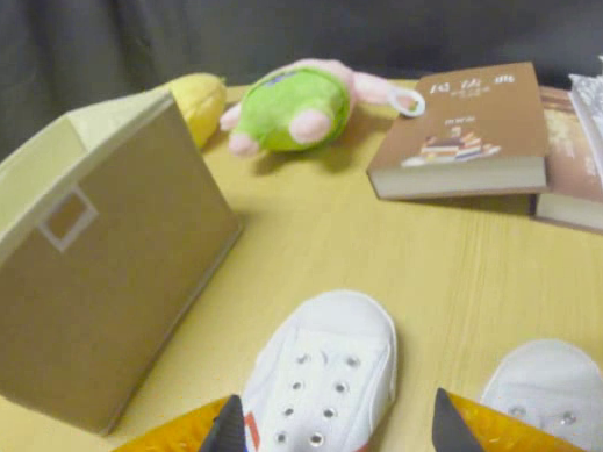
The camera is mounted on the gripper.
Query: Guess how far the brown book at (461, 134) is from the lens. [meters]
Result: 0.331 metres.
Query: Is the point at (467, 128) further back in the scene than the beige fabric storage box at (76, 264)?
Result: yes
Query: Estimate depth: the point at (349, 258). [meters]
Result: Maybe 0.323 metres.
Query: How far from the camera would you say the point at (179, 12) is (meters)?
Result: 0.799 metres from the camera.
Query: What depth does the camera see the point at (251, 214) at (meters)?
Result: The point at (251, 214) sits about 0.406 metres away.
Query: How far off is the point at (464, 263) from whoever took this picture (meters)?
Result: Depth: 0.285 metres.
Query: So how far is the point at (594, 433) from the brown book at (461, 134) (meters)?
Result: Best guess: 0.306 metres.
